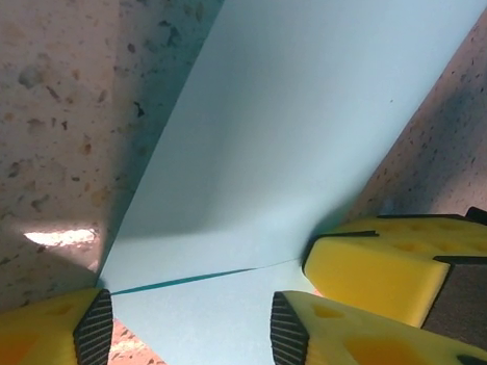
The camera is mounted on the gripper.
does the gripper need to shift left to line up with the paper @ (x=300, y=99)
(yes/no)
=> No
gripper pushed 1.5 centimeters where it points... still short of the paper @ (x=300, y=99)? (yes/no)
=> Yes
